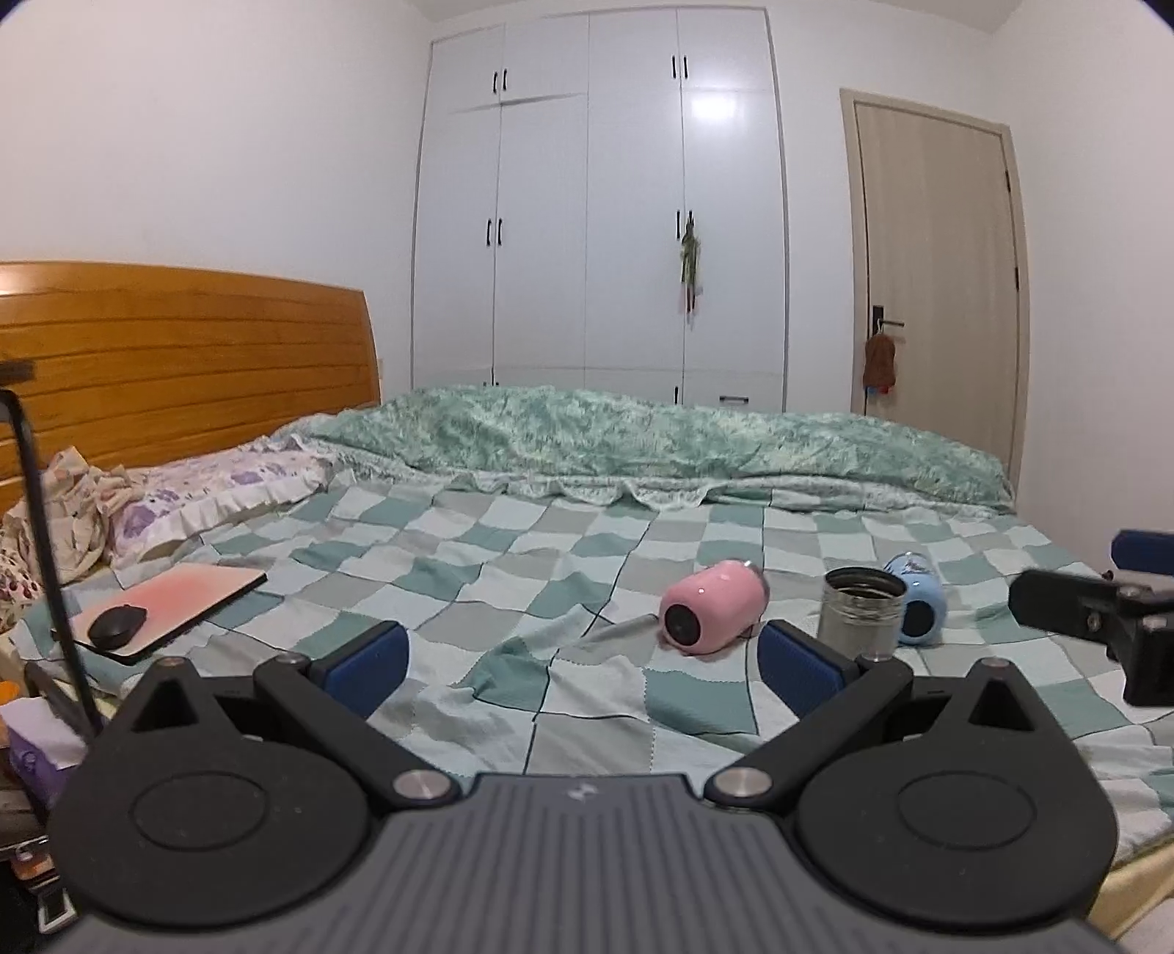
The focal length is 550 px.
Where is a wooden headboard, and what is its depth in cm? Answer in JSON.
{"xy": [184, 353], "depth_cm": 111.2}
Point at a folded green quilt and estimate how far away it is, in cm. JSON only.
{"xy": [661, 441], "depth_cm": 119.9}
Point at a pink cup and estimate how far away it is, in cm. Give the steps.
Location: (710, 606)
Edges: (698, 571), (730, 644)
Span in the image = sqrt((730 - 698)^2 + (644 - 571)^2) = 80 px
Real span ≈ 8.2 cm
Depth = focal length * real span / span in the image = 550 * 8.2 / 80 = 56.4 cm
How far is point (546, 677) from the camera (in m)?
0.465
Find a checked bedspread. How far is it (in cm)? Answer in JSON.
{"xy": [514, 558], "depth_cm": 78.9}
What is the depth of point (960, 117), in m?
1.635
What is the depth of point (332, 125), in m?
1.613
